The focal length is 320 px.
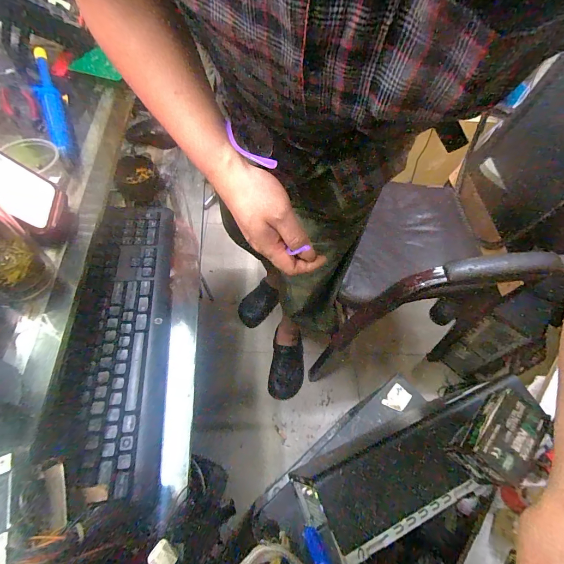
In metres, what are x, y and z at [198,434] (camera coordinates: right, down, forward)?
(-0.284, 0.520, 1.076)

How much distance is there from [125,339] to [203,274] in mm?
923

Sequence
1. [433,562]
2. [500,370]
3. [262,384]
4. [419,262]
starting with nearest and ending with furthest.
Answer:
1. [433,562]
2. [419,262]
3. [500,370]
4. [262,384]

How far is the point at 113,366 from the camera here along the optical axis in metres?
0.42

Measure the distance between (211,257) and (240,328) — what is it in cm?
34.3

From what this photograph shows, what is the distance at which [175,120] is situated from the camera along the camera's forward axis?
33.6 cm

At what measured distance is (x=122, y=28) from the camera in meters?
0.31

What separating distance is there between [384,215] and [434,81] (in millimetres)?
708

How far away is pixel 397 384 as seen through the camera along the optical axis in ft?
2.27

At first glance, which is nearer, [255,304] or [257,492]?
[257,492]

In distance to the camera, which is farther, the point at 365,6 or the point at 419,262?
the point at 419,262

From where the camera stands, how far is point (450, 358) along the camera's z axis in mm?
1209

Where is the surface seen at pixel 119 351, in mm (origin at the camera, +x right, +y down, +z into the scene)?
(-225, 95, 436)

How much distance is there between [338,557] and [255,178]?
0.40 m

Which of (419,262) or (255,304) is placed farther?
(255,304)

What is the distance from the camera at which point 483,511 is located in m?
0.47

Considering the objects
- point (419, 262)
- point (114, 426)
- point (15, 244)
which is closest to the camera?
point (15, 244)

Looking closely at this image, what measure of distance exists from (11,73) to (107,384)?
2.069 feet

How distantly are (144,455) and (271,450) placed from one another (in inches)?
29.34

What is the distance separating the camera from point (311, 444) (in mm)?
1052

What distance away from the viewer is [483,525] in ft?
1.49

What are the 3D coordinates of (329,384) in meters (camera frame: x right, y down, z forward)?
(0.173, 0.374, 1.155)

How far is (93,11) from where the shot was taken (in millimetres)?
309
